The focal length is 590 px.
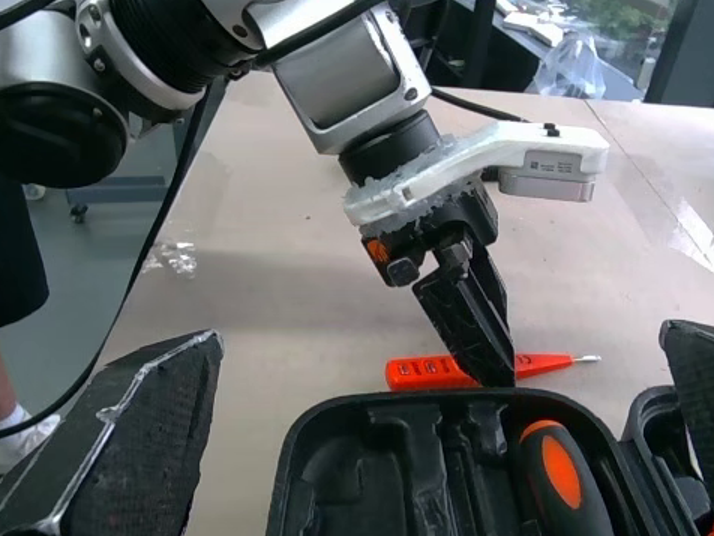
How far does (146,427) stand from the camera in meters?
0.073

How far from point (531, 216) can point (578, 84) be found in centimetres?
83.6

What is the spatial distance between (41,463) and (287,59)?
0.667 ft

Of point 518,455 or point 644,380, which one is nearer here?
point 518,455

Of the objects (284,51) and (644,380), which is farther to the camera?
(644,380)

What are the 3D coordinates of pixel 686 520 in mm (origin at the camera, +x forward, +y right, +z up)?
(209, 121, -93)

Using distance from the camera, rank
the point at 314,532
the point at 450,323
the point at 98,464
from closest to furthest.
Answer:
1. the point at 98,464
2. the point at 314,532
3. the point at 450,323

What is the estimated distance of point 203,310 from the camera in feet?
1.102

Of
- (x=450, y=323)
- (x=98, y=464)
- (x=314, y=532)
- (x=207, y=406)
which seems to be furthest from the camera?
(x=450, y=323)

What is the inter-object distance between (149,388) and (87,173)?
0.828 ft

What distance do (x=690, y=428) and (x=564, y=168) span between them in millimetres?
165

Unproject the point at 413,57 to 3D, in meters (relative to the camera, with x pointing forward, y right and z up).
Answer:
(0.243, 0.023, 0.086)

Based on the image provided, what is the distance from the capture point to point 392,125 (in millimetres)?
252

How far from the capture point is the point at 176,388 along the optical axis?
83 mm

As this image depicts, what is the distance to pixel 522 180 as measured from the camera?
245mm

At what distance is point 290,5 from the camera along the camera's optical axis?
23.7 centimetres

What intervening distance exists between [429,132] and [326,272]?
0.425ft

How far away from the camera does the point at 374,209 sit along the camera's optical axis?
0.820ft

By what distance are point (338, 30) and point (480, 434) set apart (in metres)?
0.172

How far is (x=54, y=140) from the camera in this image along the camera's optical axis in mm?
277

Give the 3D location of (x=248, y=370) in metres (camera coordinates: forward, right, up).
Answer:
(0.298, -0.054, -0.051)

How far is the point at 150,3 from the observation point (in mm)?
250

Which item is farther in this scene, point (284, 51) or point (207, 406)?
point (284, 51)
